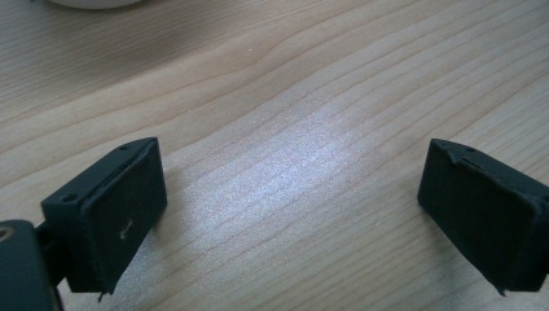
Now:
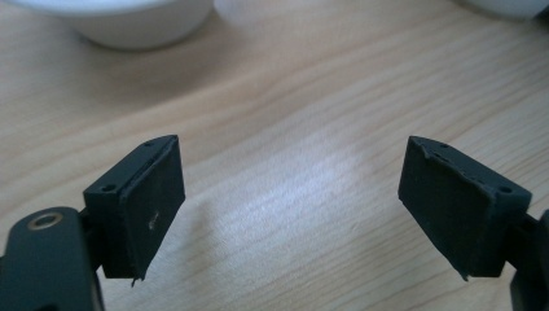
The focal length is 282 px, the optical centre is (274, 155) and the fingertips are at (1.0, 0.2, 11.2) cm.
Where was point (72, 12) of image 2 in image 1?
out of view
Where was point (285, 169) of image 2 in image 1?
[290, 152]
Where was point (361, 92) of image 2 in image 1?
[380, 55]
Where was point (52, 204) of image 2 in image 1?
[4, 209]
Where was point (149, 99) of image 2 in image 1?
[120, 70]
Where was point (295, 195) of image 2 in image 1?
[304, 183]
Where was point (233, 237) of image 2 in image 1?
[227, 241]
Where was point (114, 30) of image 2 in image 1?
out of view
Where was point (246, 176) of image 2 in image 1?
[242, 163]
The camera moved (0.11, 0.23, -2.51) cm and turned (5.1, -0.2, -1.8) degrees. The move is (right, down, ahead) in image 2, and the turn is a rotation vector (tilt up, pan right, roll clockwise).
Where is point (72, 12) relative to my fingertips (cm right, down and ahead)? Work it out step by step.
Match in image 1: out of view, so can't triangulate
Estimated depth ≈ 11.4 cm
Right of the camera ≈ -8.3 cm
Down from the camera ≈ -5.9 cm
Offset = (right, down, depth) - fingertips = (-8.3, -5.9, 11.4) - (1.0, 0.2, 11.2) = (-9.3, -6.1, 0.2) cm
Between the fingers? no
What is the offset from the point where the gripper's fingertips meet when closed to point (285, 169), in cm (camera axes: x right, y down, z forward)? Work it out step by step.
Match in image 1: (290, 152)
Lens distortion: small
With the camera's turn undone = (290, 152) rotated by (-5.1, 0.2, 1.8) degrees = (291, 178)
Shift in y = 178 - 169 = 9 px, too small to triangulate
Estimated depth ≈ 13.2 cm
Right of the camera = (x - centre x) · depth / focal length = (285 - 274) · 13.2 / 282 = 0.5 cm
Down from the camera = (y - centre y) · depth / focal length = (169 - 155) · 13.2 / 282 = 0.7 cm
Offset = (right, down, depth) - fingertips = (0.5, 0.7, 13.2) - (1.0, 0.2, 11.2) = (-0.5, 0.5, 2.0) cm
Between the fingers? no
